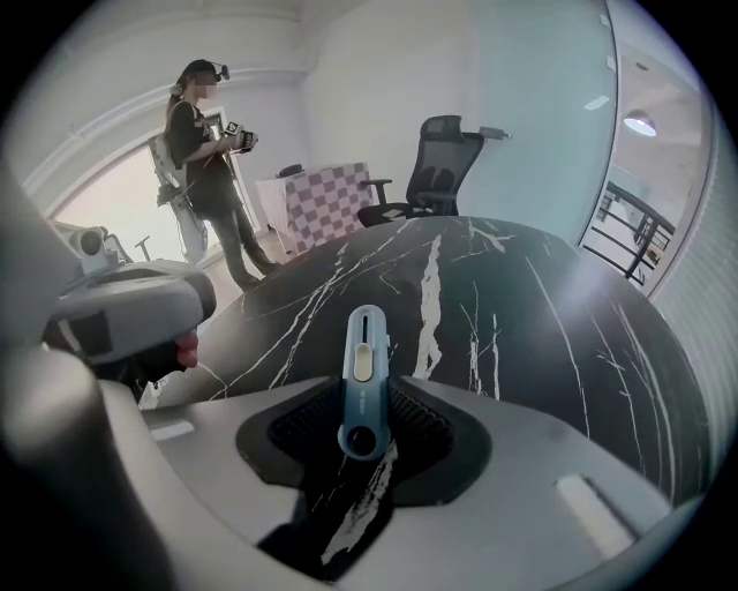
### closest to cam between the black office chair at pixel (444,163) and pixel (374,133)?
The black office chair at pixel (444,163).

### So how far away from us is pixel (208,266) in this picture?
205.4 centimetres.

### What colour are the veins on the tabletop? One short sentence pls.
The veins are white.

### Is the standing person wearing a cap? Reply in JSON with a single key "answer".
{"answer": "yes"}

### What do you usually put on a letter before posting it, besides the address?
A postage stamp

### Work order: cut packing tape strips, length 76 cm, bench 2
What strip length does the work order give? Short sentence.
The strip length is 76 cm.

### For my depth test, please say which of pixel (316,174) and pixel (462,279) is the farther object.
Pixel (316,174).

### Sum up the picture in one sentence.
A gripper holds or hovers over a blue sliding cutter at a dark marble-look table, with a person standing and an office chair in the background.

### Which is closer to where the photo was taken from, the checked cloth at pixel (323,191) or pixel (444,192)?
Pixel (444,192).

